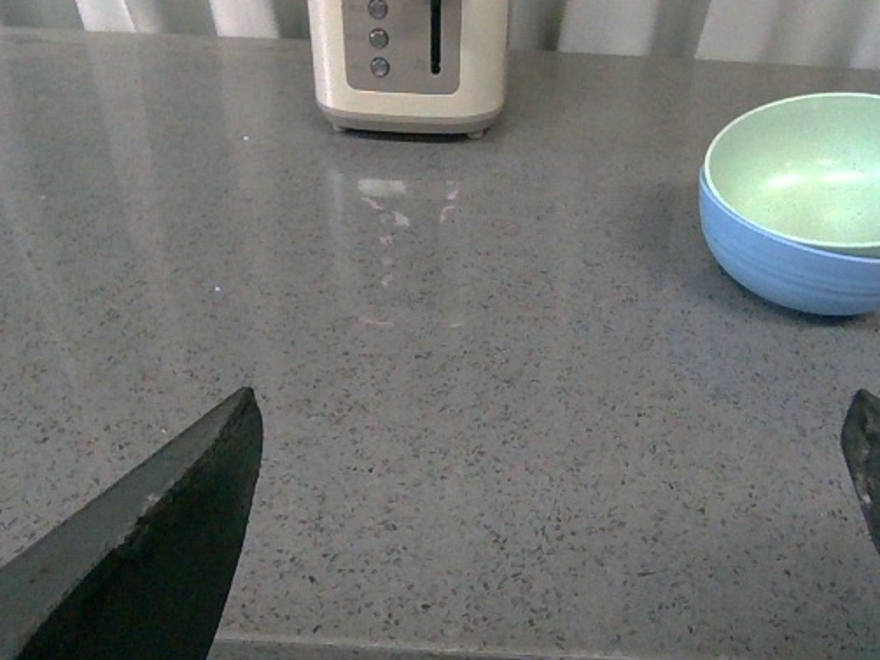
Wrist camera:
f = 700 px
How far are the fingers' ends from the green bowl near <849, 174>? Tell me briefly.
About 38.4 centimetres.
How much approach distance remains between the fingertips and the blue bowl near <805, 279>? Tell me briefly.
21.2 centimetres from the fingertips.
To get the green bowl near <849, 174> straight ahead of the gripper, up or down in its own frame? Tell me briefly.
Go down.
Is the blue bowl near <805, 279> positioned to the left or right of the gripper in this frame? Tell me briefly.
Right.
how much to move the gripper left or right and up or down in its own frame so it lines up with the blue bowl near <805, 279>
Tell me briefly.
It's 14.9 centimetres right and 10.5 centimetres down.
